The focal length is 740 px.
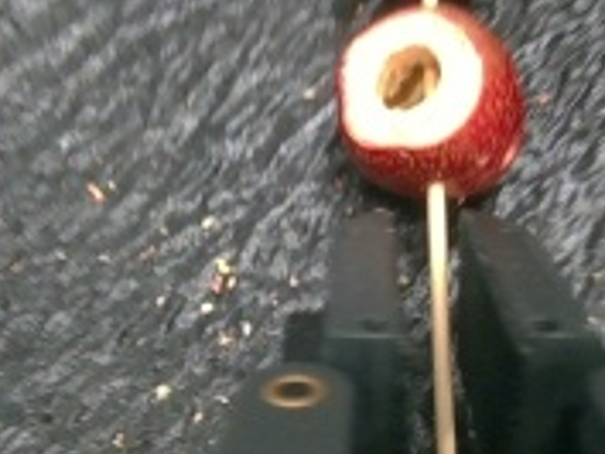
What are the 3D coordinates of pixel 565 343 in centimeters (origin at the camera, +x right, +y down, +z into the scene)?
(2.6, 1.2, 7.2)

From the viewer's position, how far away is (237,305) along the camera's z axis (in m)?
0.121

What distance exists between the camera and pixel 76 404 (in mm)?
110

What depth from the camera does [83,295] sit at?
0.119 meters

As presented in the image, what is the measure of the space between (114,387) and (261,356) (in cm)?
2.2

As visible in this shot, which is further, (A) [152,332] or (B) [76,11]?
(B) [76,11]

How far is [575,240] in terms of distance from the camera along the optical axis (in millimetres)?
125

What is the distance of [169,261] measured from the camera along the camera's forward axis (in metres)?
0.124

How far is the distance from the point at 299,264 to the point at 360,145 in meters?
0.029

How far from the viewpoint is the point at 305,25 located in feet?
0.467

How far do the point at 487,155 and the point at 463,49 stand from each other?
0.015 metres

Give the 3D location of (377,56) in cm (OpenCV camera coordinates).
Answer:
(1.1, -2.4, 10.5)

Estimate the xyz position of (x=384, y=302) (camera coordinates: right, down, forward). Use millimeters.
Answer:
(9, 8, 82)

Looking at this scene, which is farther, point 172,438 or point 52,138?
point 52,138

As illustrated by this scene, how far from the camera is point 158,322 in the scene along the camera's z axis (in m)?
0.118

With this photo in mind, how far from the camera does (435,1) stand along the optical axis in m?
0.122

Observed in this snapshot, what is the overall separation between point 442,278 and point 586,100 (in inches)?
2.26

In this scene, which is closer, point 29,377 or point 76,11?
point 29,377

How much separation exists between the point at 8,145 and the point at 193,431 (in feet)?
0.190

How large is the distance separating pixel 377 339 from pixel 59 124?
80 millimetres

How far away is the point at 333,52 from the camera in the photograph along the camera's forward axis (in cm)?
14.1
